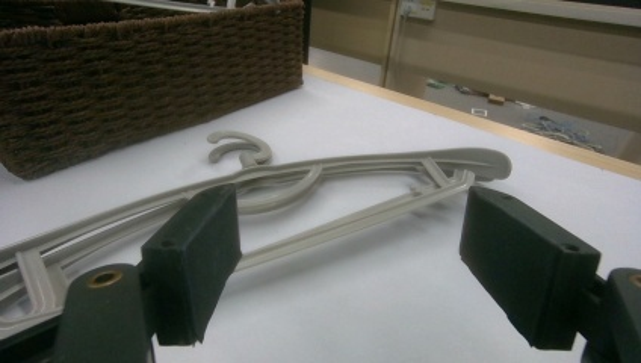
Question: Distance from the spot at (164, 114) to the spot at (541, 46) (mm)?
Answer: About 1630 mm

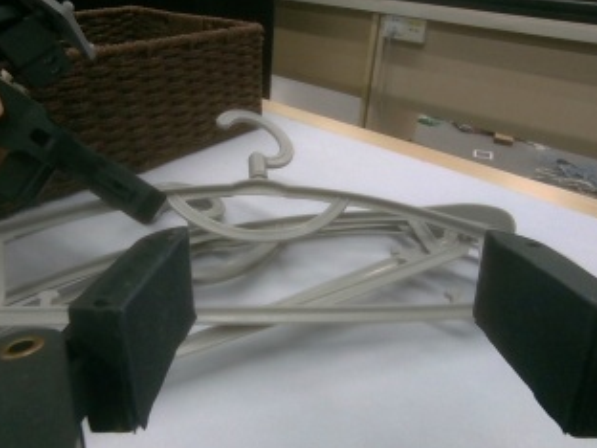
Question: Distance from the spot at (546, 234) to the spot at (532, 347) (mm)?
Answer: About 327 mm

